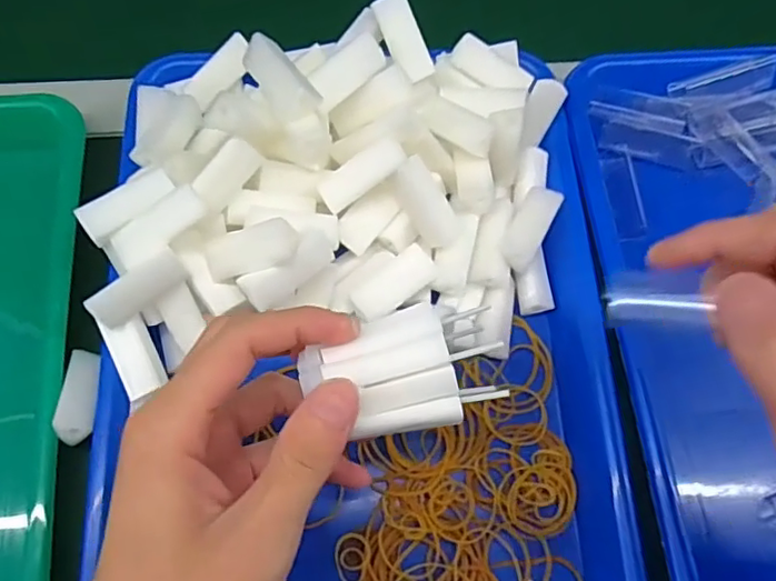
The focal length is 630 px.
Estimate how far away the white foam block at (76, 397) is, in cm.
30.4
